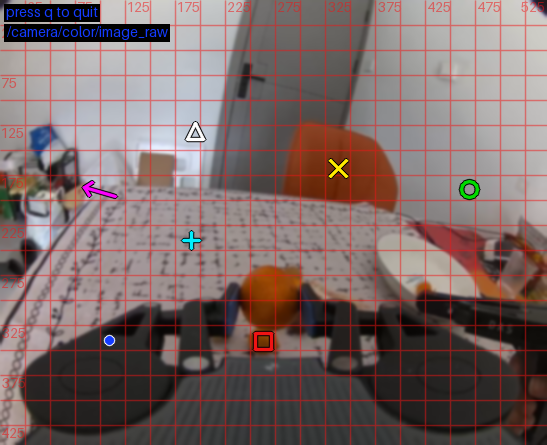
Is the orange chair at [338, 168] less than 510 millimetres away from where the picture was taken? No.
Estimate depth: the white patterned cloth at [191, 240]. About 347 millimetres.
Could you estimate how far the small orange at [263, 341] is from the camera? About 213 millimetres.
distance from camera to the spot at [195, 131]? About 1539 millimetres.
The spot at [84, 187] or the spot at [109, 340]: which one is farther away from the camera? The spot at [84, 187].
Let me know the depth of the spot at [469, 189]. About 805 millimetres.
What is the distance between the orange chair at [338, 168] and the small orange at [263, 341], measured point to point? About 771 millimetres.
